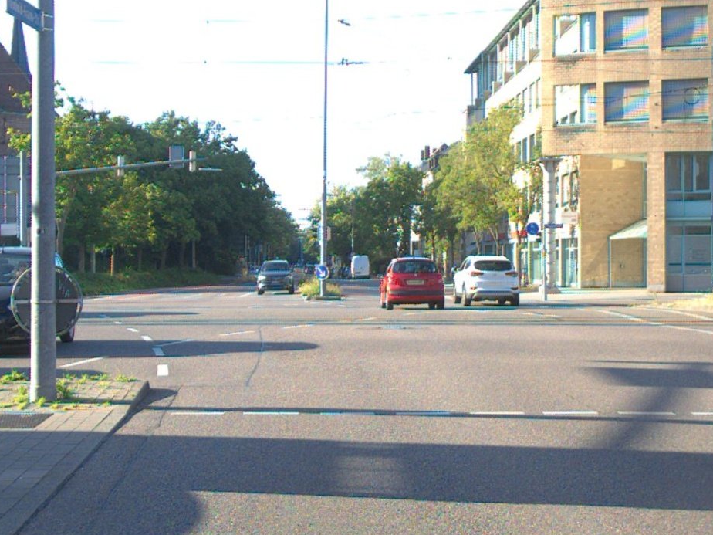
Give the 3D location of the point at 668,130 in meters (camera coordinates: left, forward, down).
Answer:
(-15.83, 63.22, -6.63)

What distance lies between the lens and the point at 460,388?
1340 centimetres

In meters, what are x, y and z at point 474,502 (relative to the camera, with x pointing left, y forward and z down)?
(-0.73, 7.68, 1.38)

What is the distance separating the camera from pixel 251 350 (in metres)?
18.7

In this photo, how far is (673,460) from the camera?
908 cm

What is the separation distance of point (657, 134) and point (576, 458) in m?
56.5

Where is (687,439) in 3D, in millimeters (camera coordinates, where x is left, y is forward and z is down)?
(-2677, 10104, 1323)

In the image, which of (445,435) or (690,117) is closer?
(445,435)

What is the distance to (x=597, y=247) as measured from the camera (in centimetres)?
7498

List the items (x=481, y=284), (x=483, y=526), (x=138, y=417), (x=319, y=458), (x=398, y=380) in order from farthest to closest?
(x=481, y=284)
(x=398, y=380)
(x=138, y=417)
(x=319, y=458)
(x=483, y=526)

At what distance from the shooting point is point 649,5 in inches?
2499

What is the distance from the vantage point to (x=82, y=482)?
817cm

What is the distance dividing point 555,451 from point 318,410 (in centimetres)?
298

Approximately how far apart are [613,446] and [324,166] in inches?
1763

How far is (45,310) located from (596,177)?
65.5m

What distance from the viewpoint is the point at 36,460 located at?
8.88 metres

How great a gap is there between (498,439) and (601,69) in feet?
186

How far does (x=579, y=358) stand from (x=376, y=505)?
9.86 meters

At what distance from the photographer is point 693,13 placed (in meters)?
63.0

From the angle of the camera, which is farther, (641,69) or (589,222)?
(589,222)

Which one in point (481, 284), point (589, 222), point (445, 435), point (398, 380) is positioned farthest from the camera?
point (589, 222)

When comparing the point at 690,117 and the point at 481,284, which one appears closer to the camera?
the point at 481,284

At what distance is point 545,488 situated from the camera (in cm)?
805
